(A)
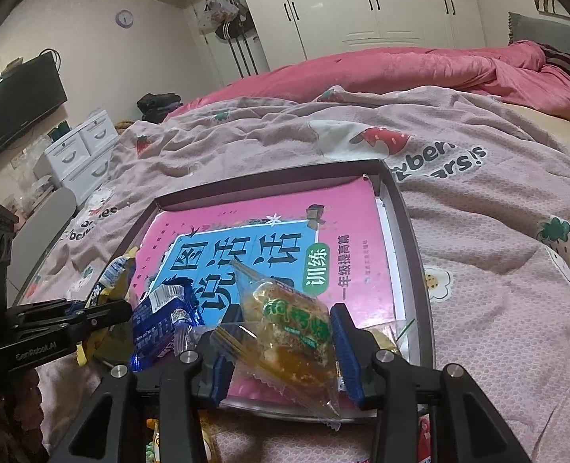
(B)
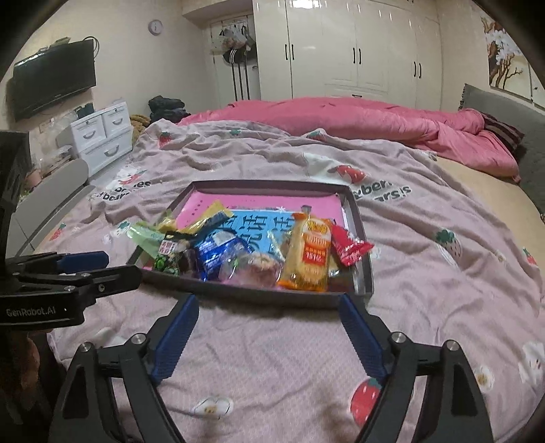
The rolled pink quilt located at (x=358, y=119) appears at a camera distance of 636 mm.
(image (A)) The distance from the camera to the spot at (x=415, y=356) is 107 mm.
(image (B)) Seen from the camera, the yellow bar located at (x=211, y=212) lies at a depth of 314 mm.
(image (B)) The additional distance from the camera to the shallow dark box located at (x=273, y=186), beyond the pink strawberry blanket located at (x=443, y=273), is 165 mm.
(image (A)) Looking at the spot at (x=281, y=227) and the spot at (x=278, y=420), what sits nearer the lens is the spot at (x=278, y=420).
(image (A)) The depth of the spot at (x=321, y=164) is 251 mm.
